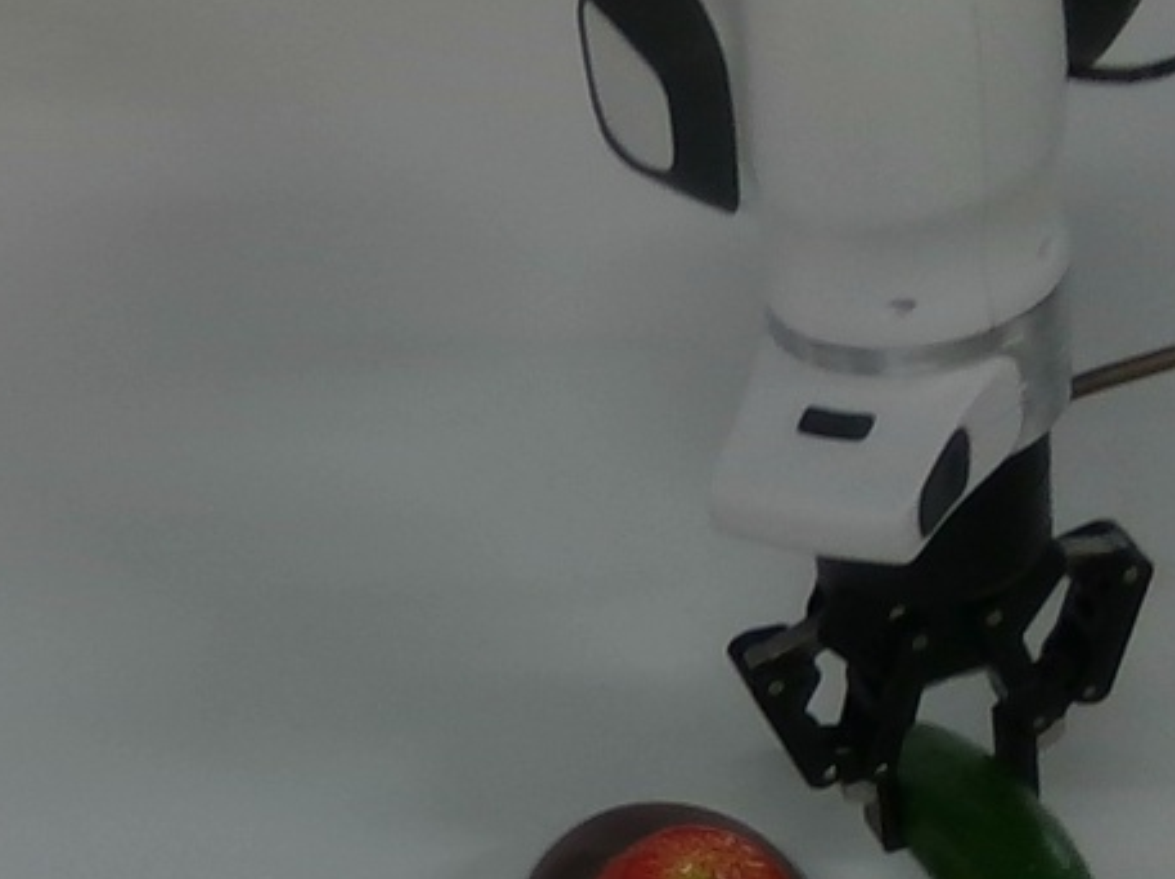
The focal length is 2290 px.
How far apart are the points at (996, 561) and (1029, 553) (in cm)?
1.4
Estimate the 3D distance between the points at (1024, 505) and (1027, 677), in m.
0.09
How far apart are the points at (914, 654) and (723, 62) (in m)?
0.21
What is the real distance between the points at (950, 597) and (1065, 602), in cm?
9.0
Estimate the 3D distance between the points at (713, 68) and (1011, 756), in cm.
28.9
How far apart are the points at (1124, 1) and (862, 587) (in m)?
0.20
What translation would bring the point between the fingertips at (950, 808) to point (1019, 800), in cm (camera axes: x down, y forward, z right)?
-0.3, -1.1, 2.2
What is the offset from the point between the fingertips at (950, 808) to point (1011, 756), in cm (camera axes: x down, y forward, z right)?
-1.9, -1.7, 1.7
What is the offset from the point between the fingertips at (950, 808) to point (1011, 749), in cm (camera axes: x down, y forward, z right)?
-2.2, -2.0, 1.6
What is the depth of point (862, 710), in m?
0.79
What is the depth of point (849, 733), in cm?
80.4
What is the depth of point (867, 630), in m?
0.76
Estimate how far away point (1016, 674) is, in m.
0.78
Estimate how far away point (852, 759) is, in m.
0.80
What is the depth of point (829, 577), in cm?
75.1
